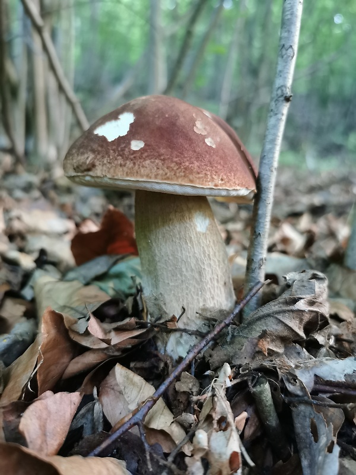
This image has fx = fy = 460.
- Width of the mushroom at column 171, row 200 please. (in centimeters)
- 9.8 cm
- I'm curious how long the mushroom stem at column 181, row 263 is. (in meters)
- 0.087 m
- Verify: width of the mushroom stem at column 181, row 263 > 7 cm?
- nope
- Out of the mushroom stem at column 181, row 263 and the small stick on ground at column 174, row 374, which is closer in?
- the small stick on ground
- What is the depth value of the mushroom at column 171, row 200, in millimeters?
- 261 mm
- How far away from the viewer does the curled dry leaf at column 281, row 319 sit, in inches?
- 9.3 in
